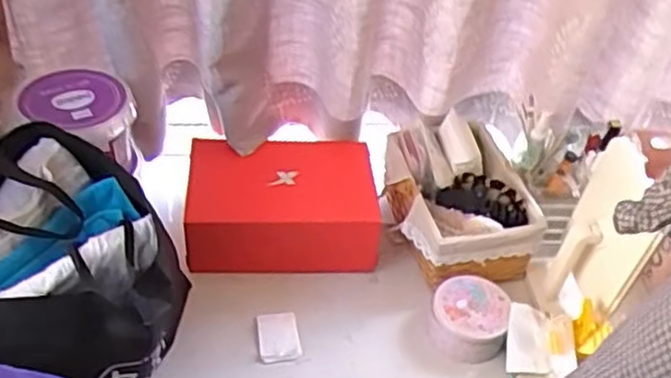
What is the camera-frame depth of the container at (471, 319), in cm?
117.2
